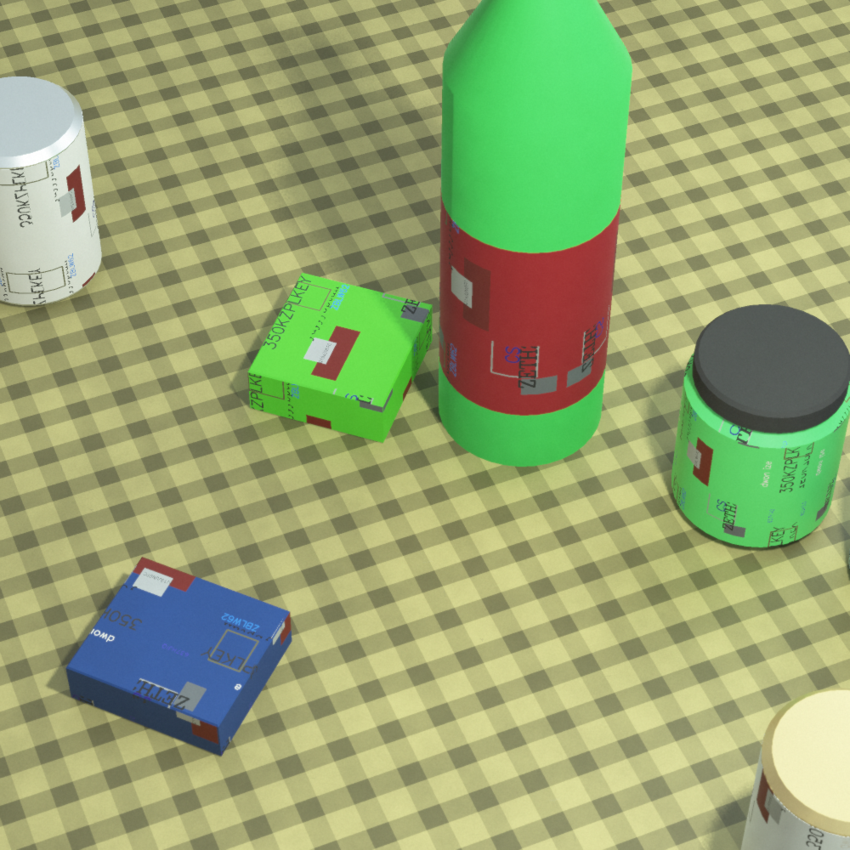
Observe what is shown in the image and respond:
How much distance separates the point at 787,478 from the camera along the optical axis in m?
1.131

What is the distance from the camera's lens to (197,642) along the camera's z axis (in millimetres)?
1104

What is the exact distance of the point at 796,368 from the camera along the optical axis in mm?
1121

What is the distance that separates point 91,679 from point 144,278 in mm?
296

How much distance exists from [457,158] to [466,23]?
0.063m

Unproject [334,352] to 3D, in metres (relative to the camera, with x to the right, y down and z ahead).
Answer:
(-0.048, -0.039, 1.227)

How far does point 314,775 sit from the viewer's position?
1.084 metres

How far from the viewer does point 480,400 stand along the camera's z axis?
1.184 m

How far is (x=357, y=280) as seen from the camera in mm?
1306

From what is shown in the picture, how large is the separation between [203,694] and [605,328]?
0.278 meters

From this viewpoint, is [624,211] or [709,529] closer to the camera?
[709,529]

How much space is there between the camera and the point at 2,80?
1.251m

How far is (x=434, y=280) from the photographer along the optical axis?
130.6 cm

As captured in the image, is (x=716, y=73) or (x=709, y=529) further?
(x=716, y=73)

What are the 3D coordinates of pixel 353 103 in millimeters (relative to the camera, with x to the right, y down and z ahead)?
(-44, -196, 1409)

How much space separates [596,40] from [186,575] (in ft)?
1.073

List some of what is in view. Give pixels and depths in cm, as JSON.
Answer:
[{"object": "jar", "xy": [762, 425], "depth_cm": 110.7}]

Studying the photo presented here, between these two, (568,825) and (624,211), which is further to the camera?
(624,211)
